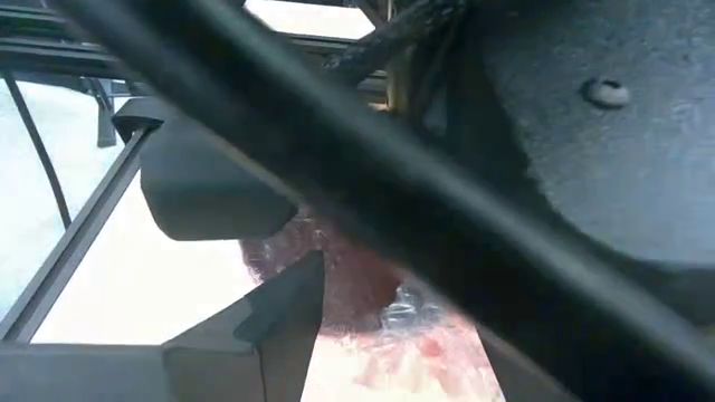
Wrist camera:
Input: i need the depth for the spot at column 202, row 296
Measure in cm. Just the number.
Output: 18.6
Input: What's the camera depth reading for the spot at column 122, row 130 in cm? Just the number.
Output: 26.1
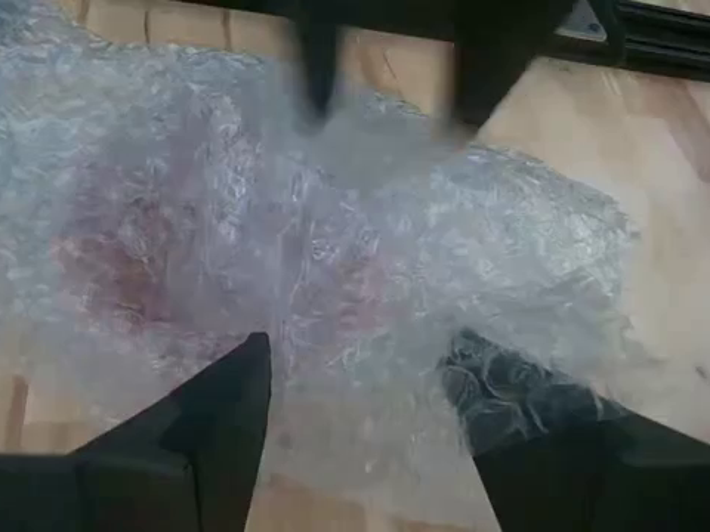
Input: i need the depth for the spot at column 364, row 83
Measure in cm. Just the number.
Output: 32.4
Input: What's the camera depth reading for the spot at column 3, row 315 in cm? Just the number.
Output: 17.7
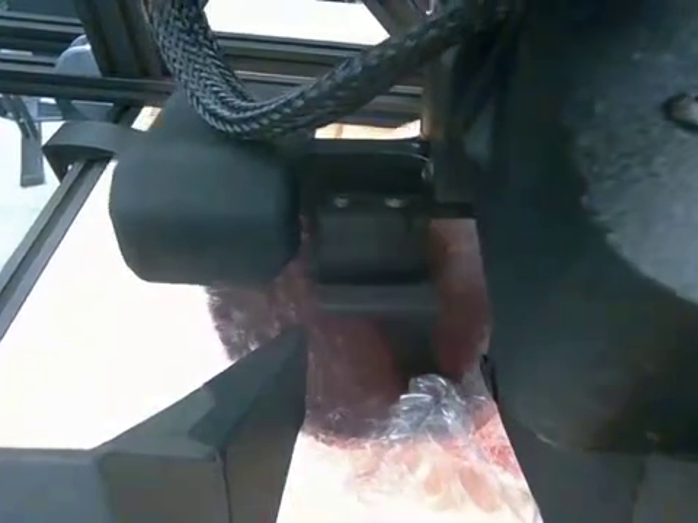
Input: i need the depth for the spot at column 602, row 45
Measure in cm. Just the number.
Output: 5.1
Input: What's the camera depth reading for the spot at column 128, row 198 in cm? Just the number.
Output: 9.0
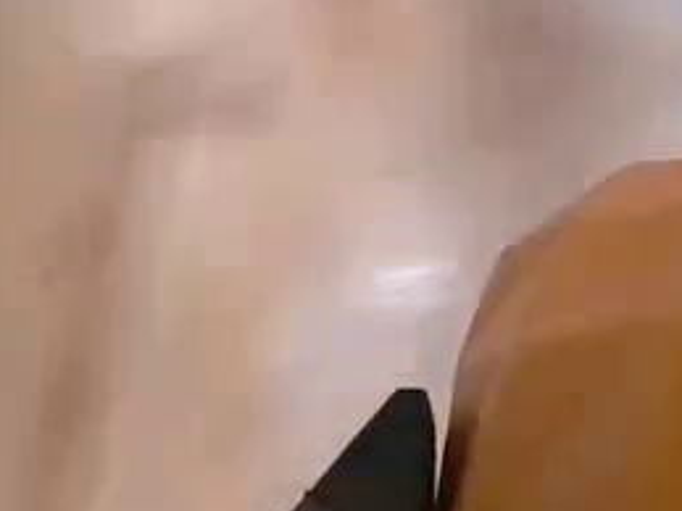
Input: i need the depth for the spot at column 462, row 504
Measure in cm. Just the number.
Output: 7.3
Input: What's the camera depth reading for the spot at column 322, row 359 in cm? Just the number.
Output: 30.6
